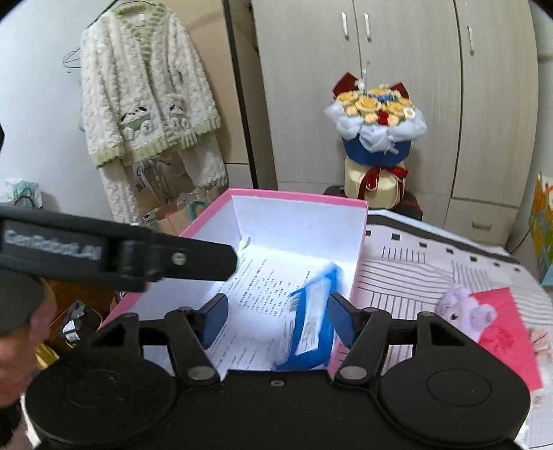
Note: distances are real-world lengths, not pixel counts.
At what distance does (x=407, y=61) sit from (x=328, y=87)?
0.955ft

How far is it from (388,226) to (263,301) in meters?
0.269

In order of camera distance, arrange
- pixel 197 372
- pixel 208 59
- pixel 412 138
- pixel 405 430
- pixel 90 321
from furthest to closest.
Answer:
1. pixel 208 59
2. pixel 90 321
3. pixel 412 138
4. pixel 197 372
5. pixel 405 430

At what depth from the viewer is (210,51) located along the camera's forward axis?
869mm

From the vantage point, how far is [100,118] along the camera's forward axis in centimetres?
62.9

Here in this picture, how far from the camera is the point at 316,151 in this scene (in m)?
0.909

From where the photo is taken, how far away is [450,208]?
0.830 meters

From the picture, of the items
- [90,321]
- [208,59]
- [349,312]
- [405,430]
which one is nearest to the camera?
[405,430]

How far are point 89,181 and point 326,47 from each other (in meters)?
1.349

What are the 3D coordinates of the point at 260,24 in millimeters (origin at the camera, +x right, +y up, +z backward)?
(-56, 766, -667)

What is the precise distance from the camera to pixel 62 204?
1028 millimetres

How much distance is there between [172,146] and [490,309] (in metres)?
1.026

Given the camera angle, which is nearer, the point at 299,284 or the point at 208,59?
the point at 299,284

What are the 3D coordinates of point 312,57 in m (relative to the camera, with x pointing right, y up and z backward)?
(0.124, 0.616, -0.700)

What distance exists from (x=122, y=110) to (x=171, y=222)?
52.0cm

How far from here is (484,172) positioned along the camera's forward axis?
0.688 metres

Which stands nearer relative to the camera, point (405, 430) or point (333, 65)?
point (405, 430)

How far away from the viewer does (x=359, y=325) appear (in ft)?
0.316

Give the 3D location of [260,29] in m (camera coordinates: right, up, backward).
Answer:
(-0.054, 0.746, -0.682)

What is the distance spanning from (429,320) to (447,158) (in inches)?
35.90

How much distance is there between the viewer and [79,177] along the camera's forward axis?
1088mm

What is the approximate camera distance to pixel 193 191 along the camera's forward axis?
1.123 m

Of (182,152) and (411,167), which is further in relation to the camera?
(182,152)
